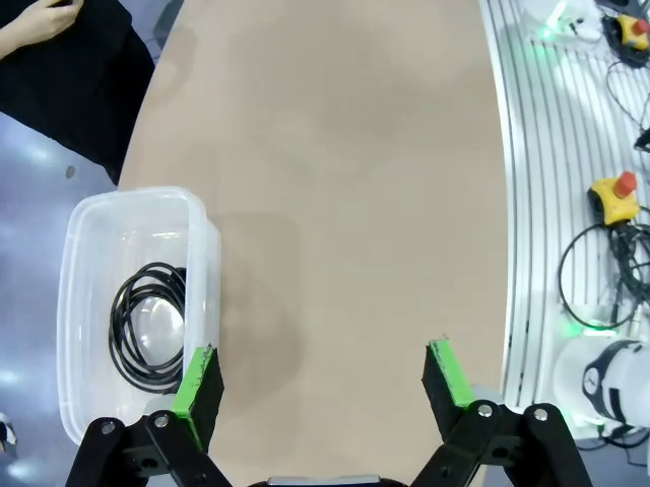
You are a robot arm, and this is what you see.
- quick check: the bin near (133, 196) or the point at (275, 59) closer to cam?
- The bin near (133, 196)
